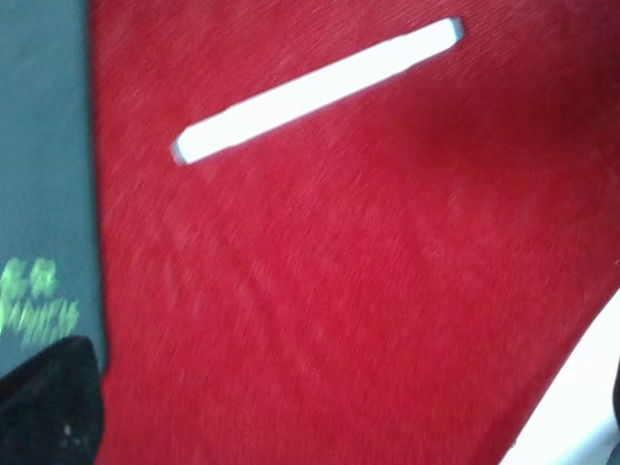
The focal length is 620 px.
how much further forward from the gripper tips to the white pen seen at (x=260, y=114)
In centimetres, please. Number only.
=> 21
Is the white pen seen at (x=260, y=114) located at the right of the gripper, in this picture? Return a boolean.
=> false
